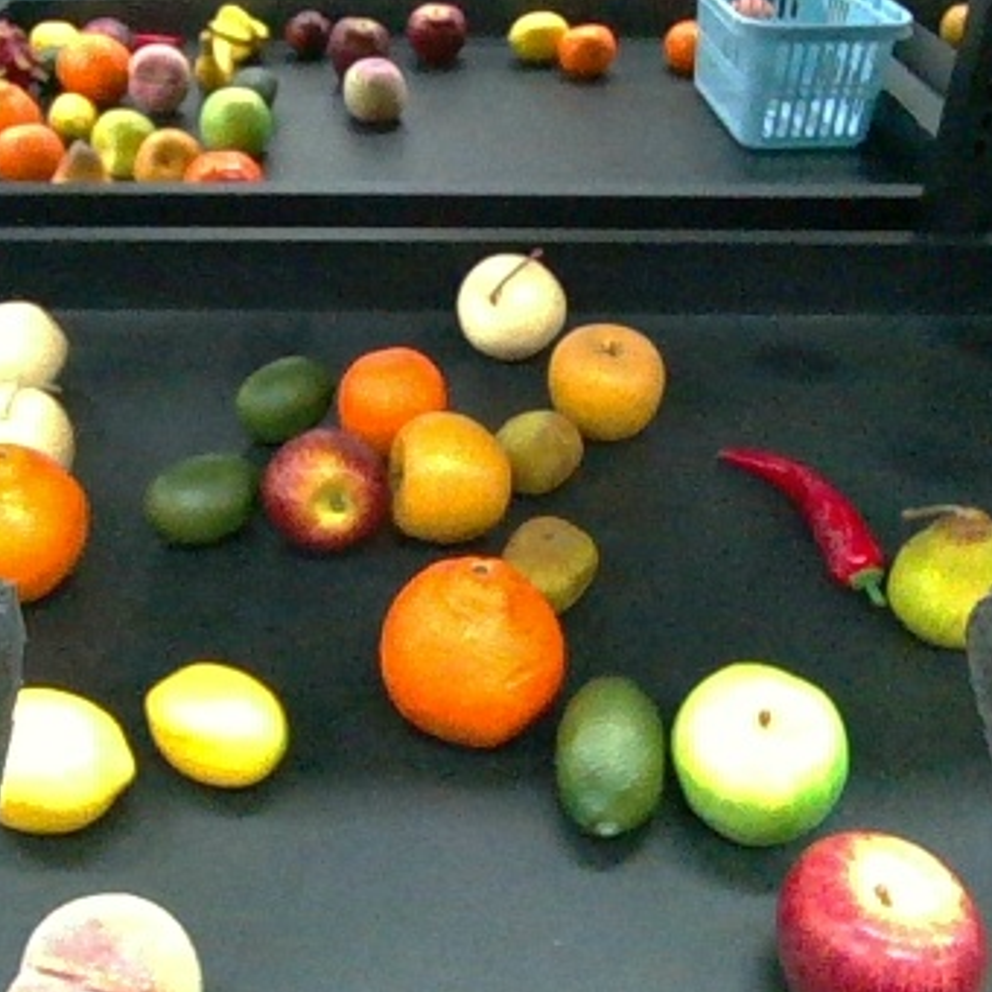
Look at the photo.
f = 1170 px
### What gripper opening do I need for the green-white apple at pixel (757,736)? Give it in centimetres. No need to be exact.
The green-white apple at pixel (757,736): about 8 centimetres.

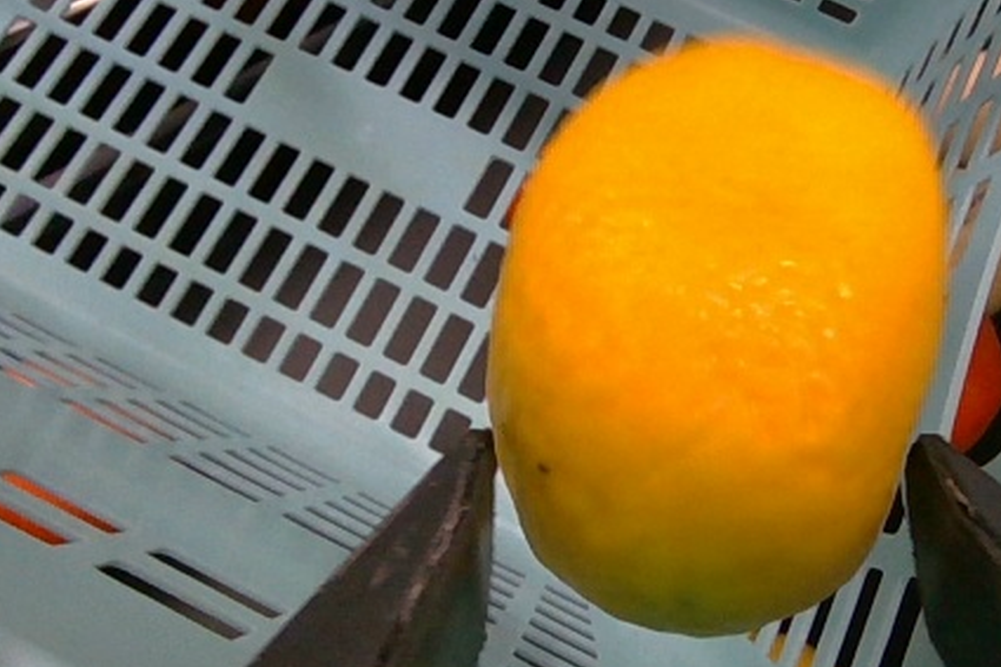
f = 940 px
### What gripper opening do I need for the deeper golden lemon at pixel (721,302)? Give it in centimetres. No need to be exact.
The deeper golden lemon at pixel (721,302): about 5 centimetres.

